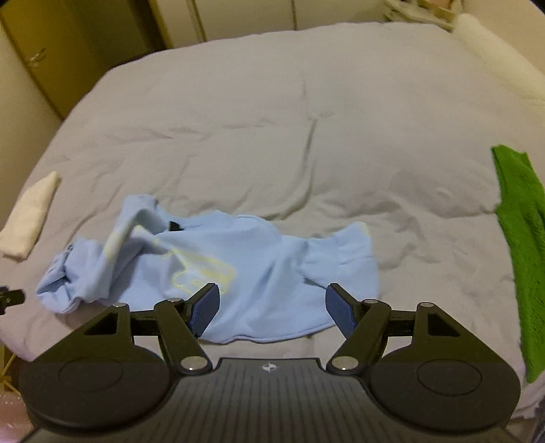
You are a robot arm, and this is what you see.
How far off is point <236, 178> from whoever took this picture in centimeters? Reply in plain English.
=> From the viewpoint of this photo, point <236, 178> is 47.9 cm away.
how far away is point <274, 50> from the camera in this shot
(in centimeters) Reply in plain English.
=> From the lens, point <274, 50> is about 71.0 cm away.
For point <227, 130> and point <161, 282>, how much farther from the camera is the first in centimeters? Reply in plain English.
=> Point <227, 130> sits deeper in the scene than point <161, 282>, by 16.1 cm.
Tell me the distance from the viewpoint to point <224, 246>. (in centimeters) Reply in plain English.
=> The distance from the camera to point <224, 246> comes out to 40.5 cm.
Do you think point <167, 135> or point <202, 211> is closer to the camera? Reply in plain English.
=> In this photo, of point <167, 135> and point <202, 211>, the one closer to the camera is point <202, 211>.
